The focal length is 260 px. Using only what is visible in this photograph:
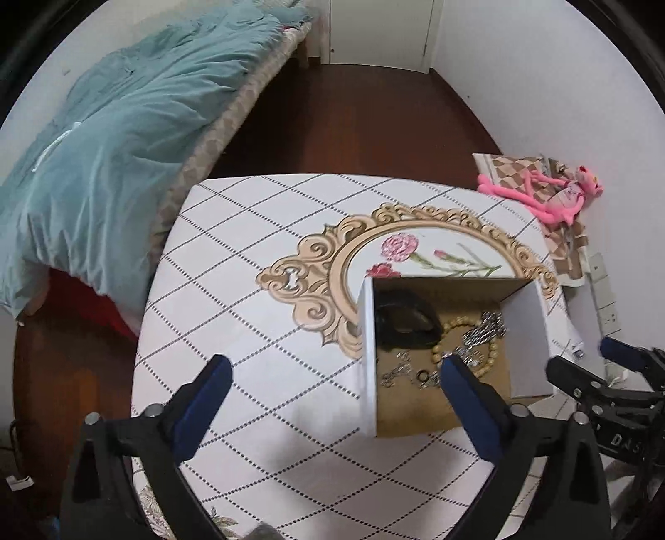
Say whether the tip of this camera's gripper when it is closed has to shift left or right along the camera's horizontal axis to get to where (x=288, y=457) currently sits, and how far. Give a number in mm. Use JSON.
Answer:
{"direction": "left", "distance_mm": 43}

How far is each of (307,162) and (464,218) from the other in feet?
2.797

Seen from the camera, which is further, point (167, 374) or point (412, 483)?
point (167, 374)

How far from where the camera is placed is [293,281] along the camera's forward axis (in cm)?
27.2

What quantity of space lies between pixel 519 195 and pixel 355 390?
2.617ft

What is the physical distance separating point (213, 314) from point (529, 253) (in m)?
0.429

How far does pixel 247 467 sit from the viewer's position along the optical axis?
189 millimetres

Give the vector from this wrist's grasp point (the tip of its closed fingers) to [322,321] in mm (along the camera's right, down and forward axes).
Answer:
(-11, 5, 123)

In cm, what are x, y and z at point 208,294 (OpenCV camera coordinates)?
(-14.1, 1.3, 26.3)

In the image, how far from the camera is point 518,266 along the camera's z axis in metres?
0.285

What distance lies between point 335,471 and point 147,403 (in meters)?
0.215

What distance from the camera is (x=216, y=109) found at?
1.271 ft

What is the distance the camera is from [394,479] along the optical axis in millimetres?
187

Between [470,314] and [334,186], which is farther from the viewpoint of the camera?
[334,186]

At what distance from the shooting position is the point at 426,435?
20.7cm

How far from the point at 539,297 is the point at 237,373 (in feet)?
1.012

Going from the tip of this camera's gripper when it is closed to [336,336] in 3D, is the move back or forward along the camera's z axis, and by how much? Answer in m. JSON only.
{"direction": "forward", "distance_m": 0.117}

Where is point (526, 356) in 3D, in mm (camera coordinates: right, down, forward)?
(200, 77, 201)

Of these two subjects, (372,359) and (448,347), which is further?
(448,347)

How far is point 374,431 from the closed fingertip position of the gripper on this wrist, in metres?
0.073

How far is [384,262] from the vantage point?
283 millimetres

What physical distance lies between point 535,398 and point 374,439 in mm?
166

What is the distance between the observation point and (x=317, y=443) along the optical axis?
205 millimetres

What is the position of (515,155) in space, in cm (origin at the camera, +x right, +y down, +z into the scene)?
(87.0, -60.8, 87.7)

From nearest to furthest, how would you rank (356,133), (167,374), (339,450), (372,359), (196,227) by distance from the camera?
(372,359) → (339,450) → (167,374) → (196,227) → (356,133)

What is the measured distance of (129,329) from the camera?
337 mm

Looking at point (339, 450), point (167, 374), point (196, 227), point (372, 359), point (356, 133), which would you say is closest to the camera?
point (372, 359)
